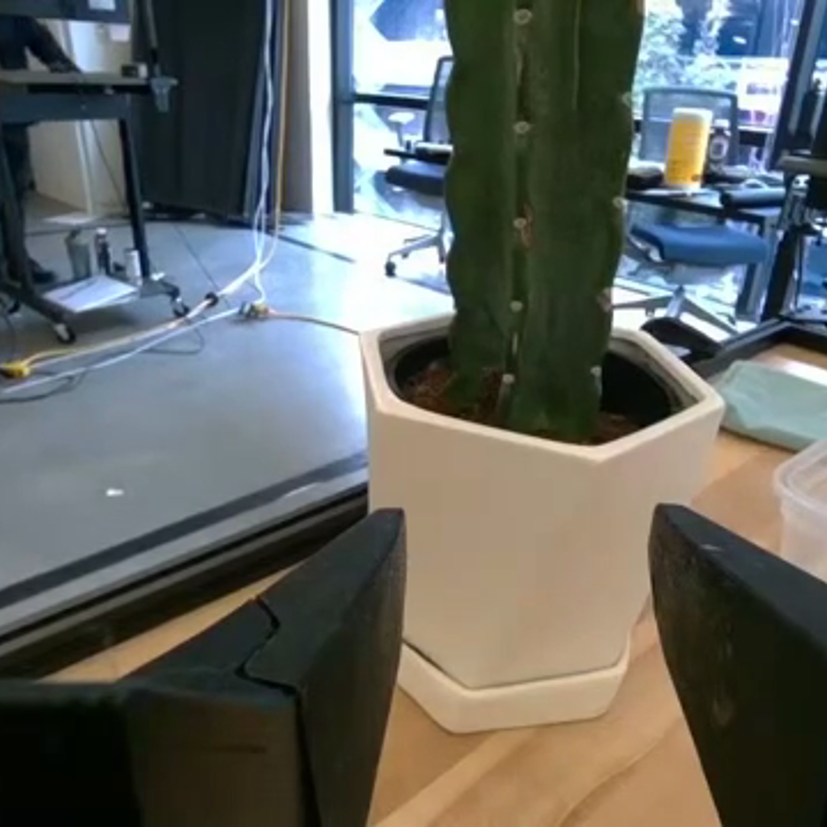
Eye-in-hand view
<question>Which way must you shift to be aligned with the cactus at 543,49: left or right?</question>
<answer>Right.</answer>
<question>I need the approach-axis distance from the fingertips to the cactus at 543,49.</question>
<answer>5.9 in.</answer>
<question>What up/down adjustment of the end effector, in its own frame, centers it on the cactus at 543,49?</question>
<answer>Up by 3.3 in.</answer>
